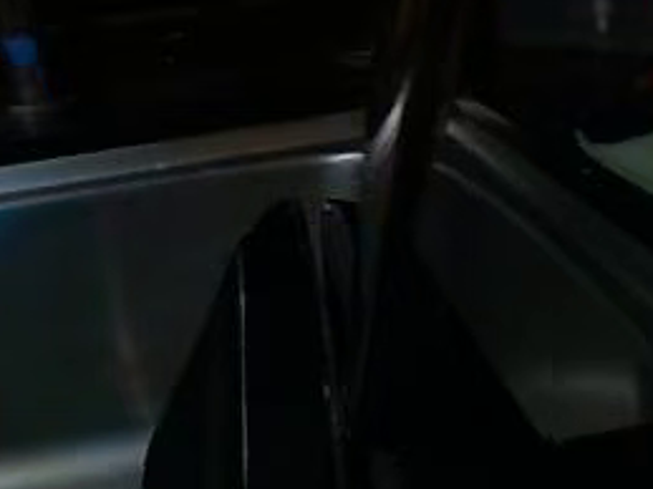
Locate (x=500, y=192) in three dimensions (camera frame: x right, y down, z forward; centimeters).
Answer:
(9.1, -2.8, 54.6)

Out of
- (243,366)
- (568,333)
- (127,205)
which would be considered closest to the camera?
(243,366)

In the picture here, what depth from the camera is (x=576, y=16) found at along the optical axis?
693 millimetres

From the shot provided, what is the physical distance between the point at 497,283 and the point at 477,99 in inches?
5.69

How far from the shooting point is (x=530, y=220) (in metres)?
0.513

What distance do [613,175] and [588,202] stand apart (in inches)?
1.28

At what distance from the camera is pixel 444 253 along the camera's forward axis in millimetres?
608

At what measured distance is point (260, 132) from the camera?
2.137 ft

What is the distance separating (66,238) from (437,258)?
228mm

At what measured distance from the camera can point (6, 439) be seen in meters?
0.670

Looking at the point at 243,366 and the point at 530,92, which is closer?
the point at 243,366

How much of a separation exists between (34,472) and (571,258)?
1.271 ft

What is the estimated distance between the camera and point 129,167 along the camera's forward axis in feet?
2.067

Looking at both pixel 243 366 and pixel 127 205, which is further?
pixel 127 205

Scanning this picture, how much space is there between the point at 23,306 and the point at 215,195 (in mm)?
141

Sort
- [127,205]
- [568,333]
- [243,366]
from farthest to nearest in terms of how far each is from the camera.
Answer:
1. [127,205]
2. [568,333]
3. [243,366]

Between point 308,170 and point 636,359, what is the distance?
0.891 feet

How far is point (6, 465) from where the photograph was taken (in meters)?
0.671

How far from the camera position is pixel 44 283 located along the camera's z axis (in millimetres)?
632

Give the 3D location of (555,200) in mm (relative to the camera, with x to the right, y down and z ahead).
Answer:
(111, -23, 503)

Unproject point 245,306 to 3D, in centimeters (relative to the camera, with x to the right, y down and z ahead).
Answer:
(-0.7, 0.5, 8.9)

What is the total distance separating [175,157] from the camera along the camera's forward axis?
634 mm
